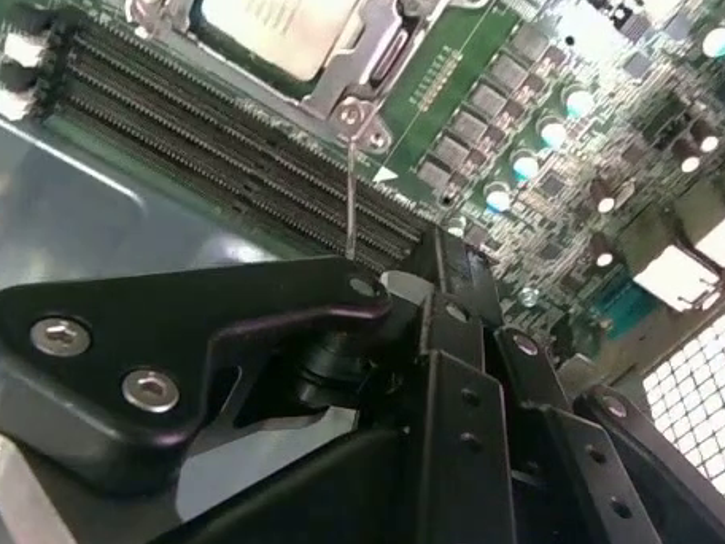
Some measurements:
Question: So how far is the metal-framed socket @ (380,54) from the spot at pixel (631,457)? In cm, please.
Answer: around 14.3cm

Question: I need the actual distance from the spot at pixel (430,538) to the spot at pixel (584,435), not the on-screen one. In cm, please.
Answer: around 4.0cm

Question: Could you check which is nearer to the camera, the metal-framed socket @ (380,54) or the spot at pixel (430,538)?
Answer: the spot at pixel (430,538)

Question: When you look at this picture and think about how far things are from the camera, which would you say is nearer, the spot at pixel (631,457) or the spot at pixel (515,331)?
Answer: the spot at pixel (631,457)

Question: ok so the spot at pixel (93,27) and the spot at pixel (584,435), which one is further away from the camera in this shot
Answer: the spot at pixel (93,27)

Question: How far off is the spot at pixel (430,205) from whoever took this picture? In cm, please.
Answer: around 23.1cm

